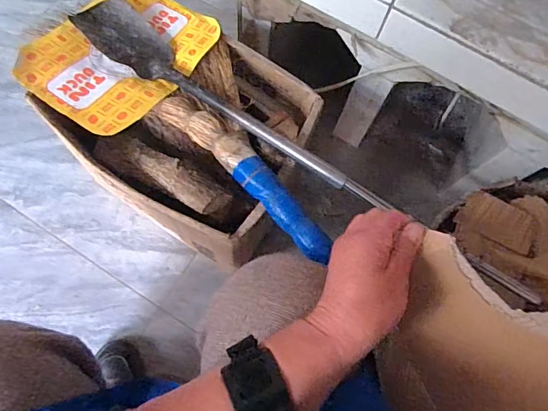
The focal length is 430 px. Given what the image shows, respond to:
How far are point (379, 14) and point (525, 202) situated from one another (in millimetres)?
321

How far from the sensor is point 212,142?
1.745ft

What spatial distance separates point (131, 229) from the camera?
82.1 centimetres

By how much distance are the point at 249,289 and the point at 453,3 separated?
0.37 m

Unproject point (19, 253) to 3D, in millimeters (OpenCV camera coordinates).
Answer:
(-471, 87, 804)

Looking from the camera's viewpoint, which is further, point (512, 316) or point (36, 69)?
point (36, 69)

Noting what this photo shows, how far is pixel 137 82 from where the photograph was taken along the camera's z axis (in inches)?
21.19

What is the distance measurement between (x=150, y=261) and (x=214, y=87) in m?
0.38

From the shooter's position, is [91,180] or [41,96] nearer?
[41,96]

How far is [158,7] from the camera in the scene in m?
0.60

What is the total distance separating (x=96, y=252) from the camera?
0.80 m

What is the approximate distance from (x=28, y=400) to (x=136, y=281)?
442mm

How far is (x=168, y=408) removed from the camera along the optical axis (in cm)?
28.9

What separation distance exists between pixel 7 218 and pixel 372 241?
748 mm

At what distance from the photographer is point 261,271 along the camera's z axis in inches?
14.70

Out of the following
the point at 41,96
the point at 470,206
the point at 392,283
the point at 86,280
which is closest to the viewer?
the point at 392,283

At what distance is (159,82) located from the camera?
0.55 m

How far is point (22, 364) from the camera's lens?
1.153ft

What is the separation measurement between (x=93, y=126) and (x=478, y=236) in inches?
19.86

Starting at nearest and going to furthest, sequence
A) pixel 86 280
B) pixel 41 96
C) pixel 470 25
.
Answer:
pixel 470 25 → pixel 41 96 → pixel 86 280

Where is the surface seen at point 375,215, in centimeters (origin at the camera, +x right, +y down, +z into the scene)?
(8.2, 0.7, 35.7)

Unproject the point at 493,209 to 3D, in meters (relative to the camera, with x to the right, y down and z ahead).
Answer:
(0.290, 0.003, 0.583)

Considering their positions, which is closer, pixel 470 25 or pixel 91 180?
pixel 470 25
